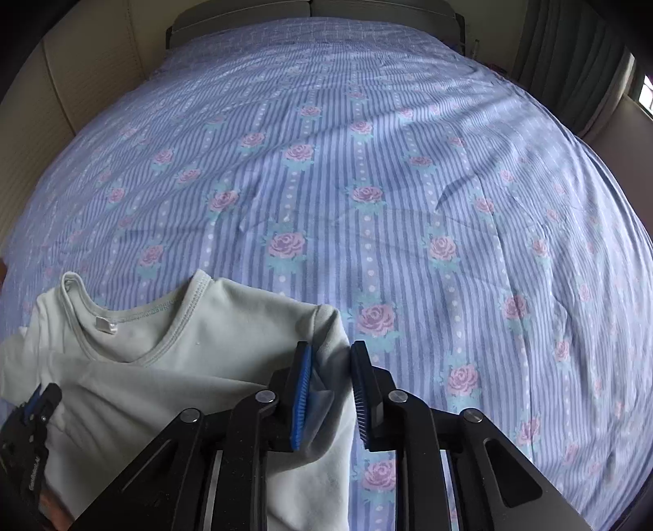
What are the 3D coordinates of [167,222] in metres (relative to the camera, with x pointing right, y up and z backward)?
(-0.126, 0.045, -0.162)

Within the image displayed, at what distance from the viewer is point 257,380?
11.8 centimetres

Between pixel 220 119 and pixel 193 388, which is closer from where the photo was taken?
pixel 193 388

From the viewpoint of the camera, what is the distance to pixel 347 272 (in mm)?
147

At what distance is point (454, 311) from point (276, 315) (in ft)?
0.34

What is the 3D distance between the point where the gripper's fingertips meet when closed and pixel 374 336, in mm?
24

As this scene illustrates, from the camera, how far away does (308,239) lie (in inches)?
6.07

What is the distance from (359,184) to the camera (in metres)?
0.18

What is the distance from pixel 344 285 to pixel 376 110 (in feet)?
0.70

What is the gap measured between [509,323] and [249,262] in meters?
0.17

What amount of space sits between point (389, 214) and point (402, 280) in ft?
0.16

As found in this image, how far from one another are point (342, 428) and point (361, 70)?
0.49 meters

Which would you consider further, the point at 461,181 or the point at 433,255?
the point at 461,181

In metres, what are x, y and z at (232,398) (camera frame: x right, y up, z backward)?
(-0.047, -0.057, -0.107)

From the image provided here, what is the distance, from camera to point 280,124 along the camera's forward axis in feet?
0.69

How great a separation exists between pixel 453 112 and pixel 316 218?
0.895ft

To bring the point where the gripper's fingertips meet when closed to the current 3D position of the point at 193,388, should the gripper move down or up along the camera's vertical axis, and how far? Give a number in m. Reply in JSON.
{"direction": "down", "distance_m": 0.019}

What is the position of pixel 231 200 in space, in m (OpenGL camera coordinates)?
(-0.071, 0.058, -0.166)

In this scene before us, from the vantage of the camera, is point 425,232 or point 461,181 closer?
point 425,232

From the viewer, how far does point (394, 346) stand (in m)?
0.13

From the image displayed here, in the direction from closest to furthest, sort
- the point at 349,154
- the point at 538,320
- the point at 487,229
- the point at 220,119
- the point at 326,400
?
1. the point at 326,400
2. the point at 538,320
3. the point at 487,229
4. the point at 349,154
5. the point at 220,119

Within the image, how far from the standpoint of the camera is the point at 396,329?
0.14 metres

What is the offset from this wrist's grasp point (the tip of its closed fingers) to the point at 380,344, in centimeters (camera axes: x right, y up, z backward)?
(2.6, 0.3, -0.2)

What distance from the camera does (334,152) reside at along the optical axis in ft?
0.62

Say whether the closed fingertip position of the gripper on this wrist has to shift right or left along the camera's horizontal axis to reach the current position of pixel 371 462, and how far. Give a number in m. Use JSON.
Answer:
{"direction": "right", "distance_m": 0.020}

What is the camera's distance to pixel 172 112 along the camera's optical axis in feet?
0.89

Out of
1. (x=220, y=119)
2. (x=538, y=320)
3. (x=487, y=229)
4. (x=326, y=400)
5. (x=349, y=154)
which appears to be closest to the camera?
(x=326, y=400)
